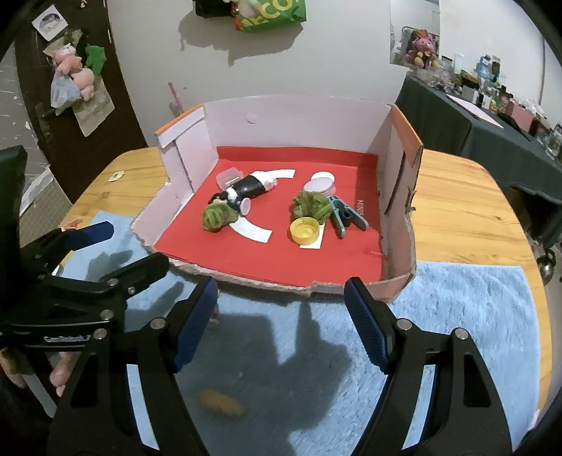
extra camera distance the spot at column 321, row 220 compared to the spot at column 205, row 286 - 129 millimetres
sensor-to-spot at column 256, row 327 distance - 169 millimetres
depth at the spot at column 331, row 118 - 258 millimetres
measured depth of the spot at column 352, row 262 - 192 millimetres
